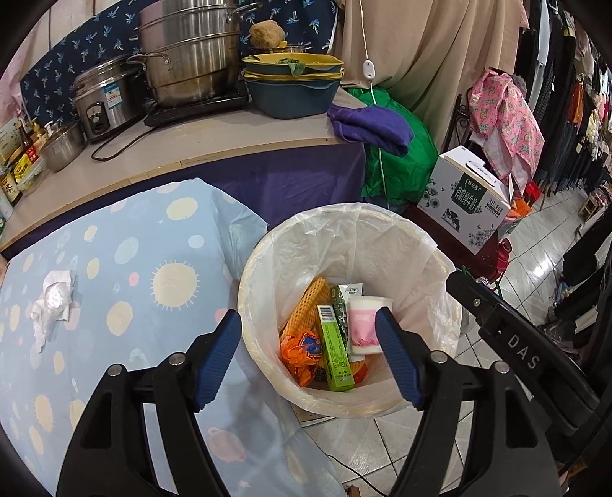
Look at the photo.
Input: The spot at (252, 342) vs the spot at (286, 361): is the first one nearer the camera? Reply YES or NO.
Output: YES.
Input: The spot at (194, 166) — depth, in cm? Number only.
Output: 39.4
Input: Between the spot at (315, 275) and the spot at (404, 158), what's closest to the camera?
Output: spot at (315, 275)
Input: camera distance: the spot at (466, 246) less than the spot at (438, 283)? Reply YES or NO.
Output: NO.
